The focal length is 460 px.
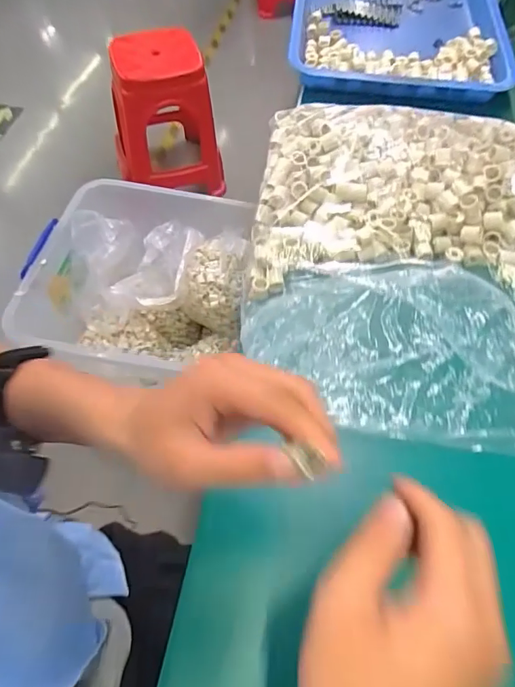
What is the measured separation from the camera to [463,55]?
725mm

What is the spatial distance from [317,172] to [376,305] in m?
0.171

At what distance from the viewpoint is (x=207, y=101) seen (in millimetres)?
1442

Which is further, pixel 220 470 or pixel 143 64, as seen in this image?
pixel 143 64

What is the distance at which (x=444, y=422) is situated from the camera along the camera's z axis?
1.461ft

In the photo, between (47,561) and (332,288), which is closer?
(47,561)

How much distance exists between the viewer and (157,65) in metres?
1.353

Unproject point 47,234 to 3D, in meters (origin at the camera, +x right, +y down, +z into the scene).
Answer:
(-0.466, -0.241, 1.002)

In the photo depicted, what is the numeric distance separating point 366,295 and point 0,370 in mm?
361

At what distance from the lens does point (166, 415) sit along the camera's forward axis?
25.5 centimetres

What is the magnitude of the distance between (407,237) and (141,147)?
126.6cm

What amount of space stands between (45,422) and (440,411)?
1.159ft

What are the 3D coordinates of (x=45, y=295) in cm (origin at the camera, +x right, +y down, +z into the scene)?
(-45.8, -10.3, 97.7)

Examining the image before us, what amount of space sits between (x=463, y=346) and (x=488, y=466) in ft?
0.399

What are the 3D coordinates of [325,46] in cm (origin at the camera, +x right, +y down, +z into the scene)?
(11.1, -48.9, 76.7)

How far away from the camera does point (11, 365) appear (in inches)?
13.46

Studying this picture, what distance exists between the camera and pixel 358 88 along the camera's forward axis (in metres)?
0.711

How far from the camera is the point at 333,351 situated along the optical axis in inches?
19.06

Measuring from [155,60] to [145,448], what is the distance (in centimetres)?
143.6

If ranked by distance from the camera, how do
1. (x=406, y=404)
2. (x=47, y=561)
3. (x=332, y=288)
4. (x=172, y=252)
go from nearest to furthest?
(x=47, y=561) < (x=406, y=404) < (x=332, y=288) < (x=172, y=252)

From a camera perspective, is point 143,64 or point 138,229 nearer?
point 138,229

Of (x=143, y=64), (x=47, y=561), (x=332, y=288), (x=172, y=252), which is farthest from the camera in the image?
(x=143, y=64)

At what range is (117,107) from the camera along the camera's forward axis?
1393 mm
